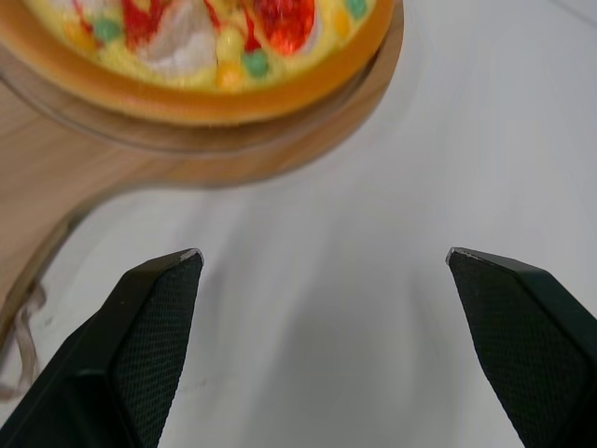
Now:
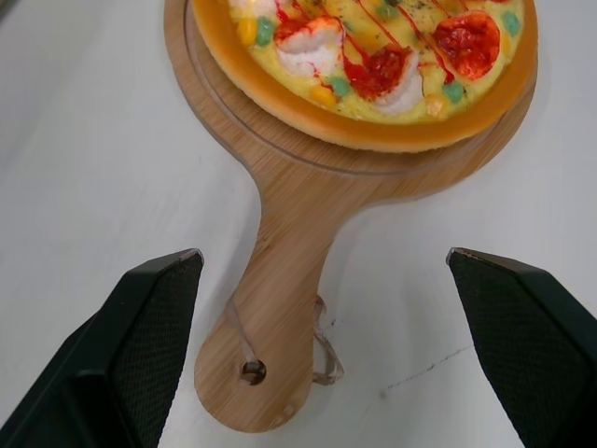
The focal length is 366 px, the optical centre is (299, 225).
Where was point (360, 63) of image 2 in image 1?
[146, 8]
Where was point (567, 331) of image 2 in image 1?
on the gripper
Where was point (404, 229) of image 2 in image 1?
[191, 223]
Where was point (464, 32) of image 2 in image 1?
[291, 3]
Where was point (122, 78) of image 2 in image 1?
out of view
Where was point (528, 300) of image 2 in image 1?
on the gripper
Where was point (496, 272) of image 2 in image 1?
on the gripper
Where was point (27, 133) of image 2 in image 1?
out of view
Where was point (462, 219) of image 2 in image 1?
[269, 224]
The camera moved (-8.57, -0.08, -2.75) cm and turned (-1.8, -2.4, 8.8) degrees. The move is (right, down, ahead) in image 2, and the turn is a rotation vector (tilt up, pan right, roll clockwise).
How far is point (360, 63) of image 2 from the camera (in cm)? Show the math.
In image 1: (146, 8)
Lens distortion: small
With the camera's turn undone = (146, 8) rotated by (1.8, 2.4, -8.8) degrees = (129, 21)
Shift in x = 129 - 360 = -231 px
Pixels from centre = 129 - 299 = -170 px
Depth = (focal length * move right - pixels from centre * move ahead) / shift = (366 * (-8.57) - (-170) * (-2.75)) / (-231) = (-3136.62 - 467.5) / (-231) = -3604.12 / (-231) = 15.6 cm
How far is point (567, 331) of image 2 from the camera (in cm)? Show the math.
In image 1: it moves with the camera, so can't triangulate
Depth by eye: about 6.1 cm
